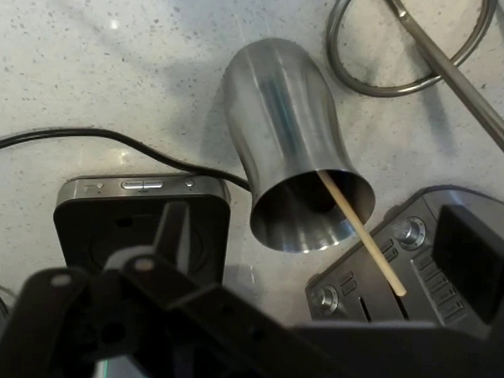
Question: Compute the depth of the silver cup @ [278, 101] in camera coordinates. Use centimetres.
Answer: approx. 32.3 centimetres

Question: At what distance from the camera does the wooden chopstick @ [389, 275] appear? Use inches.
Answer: approx. 11.3 inches

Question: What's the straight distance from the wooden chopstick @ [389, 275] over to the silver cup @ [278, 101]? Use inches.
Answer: approx. 5.4 inches

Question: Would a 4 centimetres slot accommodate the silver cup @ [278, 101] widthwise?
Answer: no

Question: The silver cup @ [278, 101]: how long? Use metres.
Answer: approx. 0.171 metres

